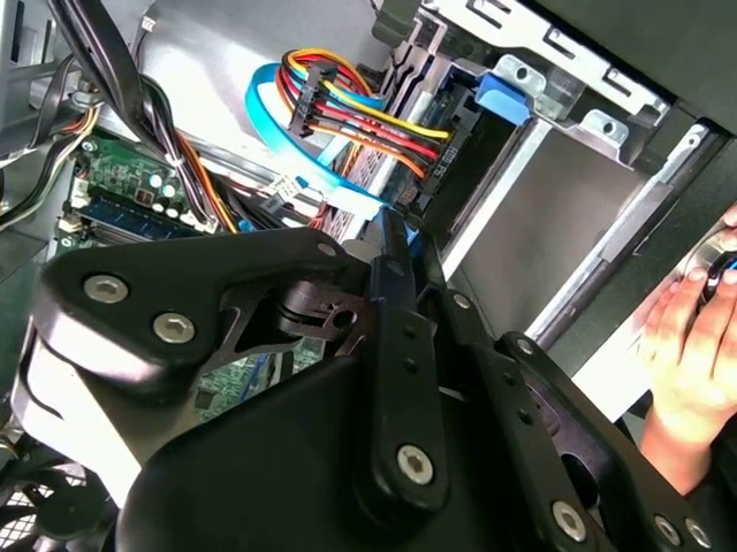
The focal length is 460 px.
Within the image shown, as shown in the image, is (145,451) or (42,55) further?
(42,55)

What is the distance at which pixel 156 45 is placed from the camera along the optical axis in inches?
10.54

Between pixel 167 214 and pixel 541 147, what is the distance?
0.769 ft

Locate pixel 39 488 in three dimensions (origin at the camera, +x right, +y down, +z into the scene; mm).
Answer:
(-229, 150, 315)

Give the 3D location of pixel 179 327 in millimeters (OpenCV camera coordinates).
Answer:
(-29, 8, 70)

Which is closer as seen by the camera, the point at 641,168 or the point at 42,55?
the point at 641,168

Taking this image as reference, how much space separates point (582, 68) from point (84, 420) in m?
0.145

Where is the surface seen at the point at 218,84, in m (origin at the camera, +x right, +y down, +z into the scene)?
(-0.092, -0.117, 0.281)

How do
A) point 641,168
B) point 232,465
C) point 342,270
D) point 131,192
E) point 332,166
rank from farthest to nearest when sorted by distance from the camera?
point 131,192
point 332,166
point 641,168
point 342,270
point 232,465

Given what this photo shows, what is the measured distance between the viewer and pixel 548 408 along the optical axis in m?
0.107

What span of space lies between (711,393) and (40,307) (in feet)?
1.479

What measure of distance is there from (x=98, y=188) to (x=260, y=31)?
14.3 cm

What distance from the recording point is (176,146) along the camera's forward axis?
22.4 centimetres

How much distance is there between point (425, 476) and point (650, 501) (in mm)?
50

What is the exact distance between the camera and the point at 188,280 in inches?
3.16

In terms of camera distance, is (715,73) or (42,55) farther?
(42,55)

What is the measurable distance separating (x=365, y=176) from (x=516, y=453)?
14.0cm

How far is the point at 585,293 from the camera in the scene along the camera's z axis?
16.6 cm

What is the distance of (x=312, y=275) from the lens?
10.5cm

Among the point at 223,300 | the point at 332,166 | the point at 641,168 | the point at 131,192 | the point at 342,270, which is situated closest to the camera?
the point at 223,300

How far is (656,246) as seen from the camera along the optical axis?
0.505ft

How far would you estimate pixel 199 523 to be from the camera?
0.052 metres

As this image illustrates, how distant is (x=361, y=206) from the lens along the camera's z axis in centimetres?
16.3
